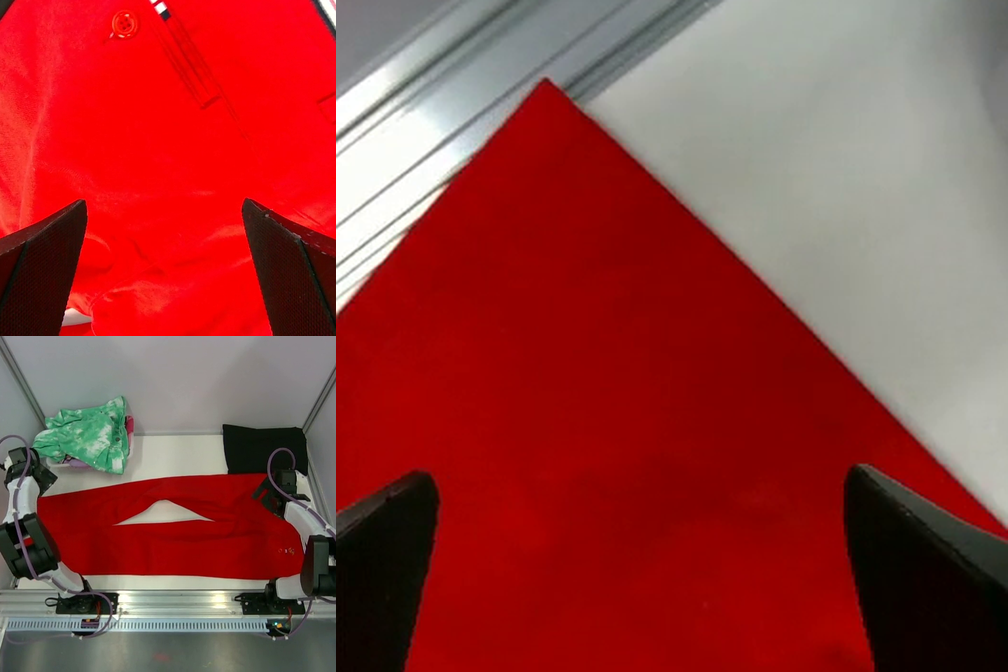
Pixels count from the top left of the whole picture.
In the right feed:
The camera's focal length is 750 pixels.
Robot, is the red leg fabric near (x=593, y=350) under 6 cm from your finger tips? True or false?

false

